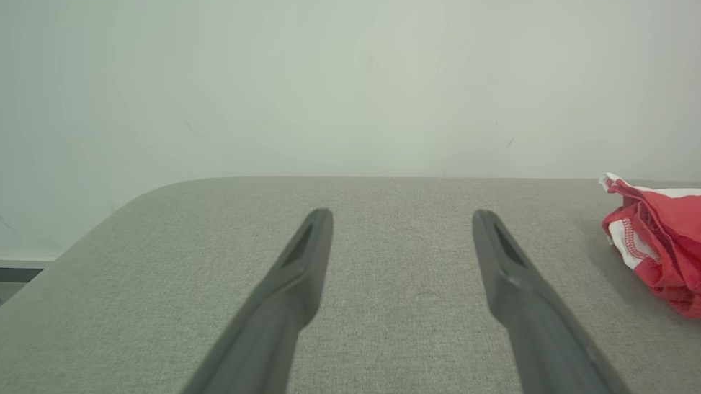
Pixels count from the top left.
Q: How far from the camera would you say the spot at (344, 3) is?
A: 0.571 metres
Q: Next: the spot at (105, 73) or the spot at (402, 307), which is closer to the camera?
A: the spot at (402, 307)
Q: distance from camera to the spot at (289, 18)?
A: 0.586 metres
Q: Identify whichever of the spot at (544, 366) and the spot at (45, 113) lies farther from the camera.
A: the spot at (45, 113)
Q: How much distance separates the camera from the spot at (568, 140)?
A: 0.632 metres
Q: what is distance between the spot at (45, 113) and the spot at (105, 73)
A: 0.155 metres
